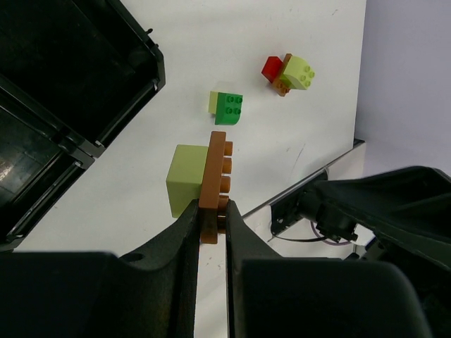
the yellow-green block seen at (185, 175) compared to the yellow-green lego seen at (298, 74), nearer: the yellow-green block
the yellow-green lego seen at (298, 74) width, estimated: 5.0 centimeters
